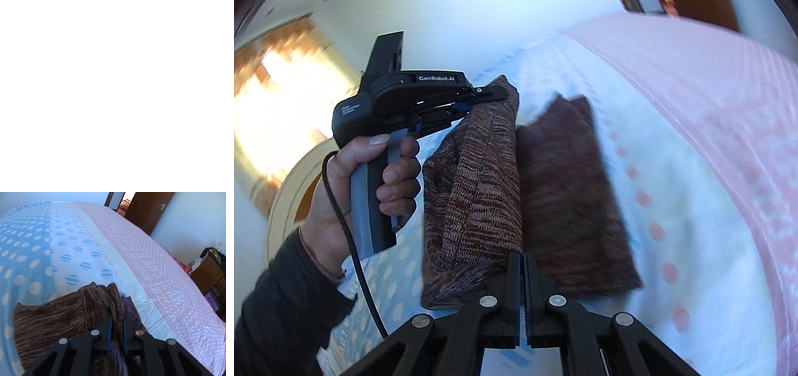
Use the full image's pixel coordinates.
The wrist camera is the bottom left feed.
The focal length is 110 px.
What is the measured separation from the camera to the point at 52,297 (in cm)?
17.7

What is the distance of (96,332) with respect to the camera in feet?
0.244

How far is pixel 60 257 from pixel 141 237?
0.472 m

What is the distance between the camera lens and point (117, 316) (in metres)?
0.106

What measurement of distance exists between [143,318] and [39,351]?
0.218 meters

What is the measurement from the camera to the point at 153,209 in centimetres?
164.7

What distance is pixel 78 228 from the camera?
1.221 ft

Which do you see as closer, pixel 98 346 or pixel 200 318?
pixel 98 346

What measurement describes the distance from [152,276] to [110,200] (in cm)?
383.1

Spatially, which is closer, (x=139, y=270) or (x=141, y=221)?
(x=139, y=270)

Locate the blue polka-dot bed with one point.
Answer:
(26,246)

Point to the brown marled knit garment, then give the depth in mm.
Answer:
(60, 319), 137 mm

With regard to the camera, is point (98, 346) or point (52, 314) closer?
point (98, 346)

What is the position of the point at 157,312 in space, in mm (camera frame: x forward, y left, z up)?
(242, -113, -72)

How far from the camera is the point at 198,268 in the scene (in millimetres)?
967

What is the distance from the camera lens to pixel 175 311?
26.1 centimetres

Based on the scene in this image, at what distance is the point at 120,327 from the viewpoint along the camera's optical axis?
99 millimetres

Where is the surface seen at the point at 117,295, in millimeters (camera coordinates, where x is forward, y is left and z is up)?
(128, -5, -14)

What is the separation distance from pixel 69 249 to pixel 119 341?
0.273 meters
